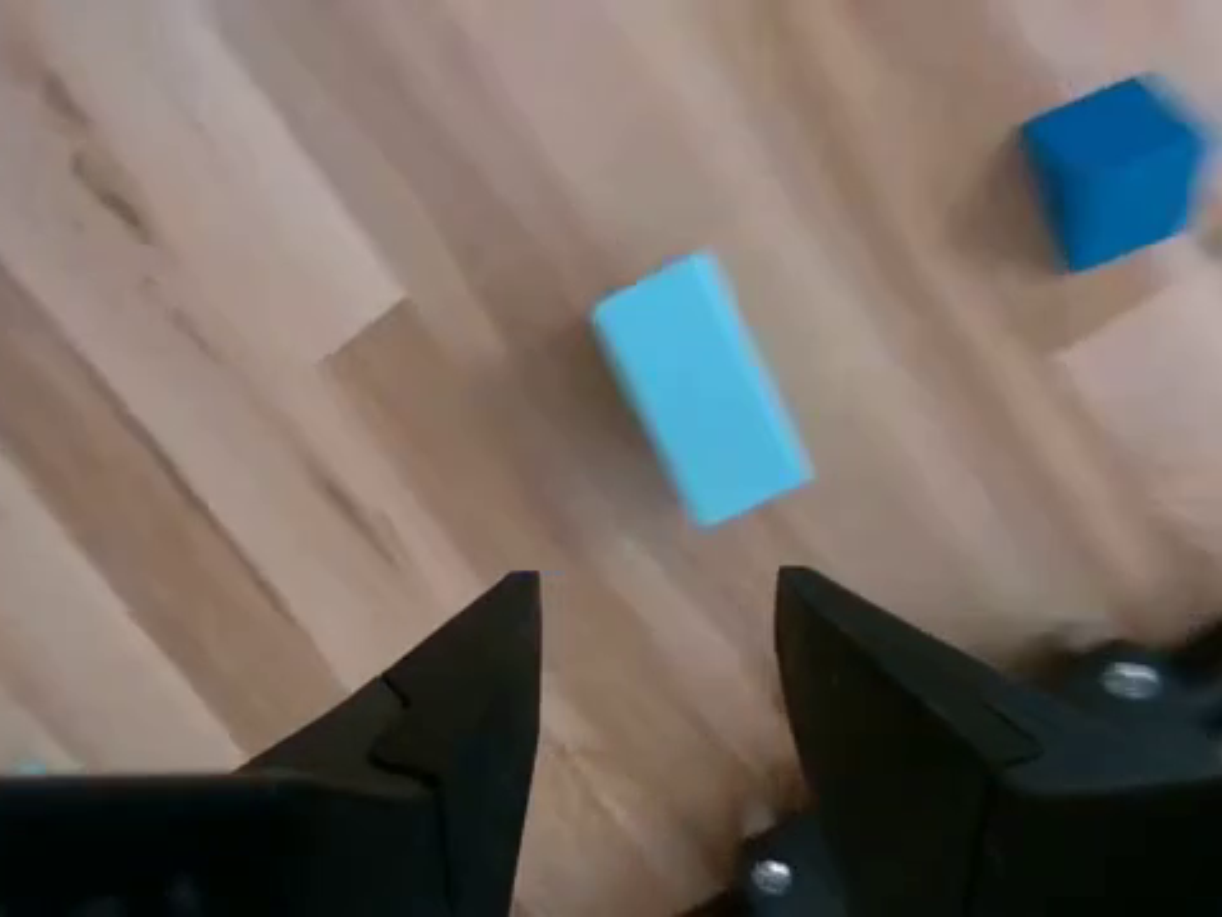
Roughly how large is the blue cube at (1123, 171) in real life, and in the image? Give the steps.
Real size ≈ 4.0 cm
Edges: (1091, 91), (1152, 242)
Size in pixels = sqrt((1152 - 1091)^2 + (242 - 91)^2) = 163 px
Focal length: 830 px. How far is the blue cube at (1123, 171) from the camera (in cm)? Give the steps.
Distance from the camera = focal length * real size / size in pixels = 830 * 4.0 / 163 = 20.4 cm
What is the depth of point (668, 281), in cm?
19.2
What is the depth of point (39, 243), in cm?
23.5
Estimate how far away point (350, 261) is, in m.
0.230
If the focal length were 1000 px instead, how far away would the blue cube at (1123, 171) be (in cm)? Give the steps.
Distance from the camera = focal length * real size / size in pixels = 1000 * 4.0 / 163 = 24.5 cm
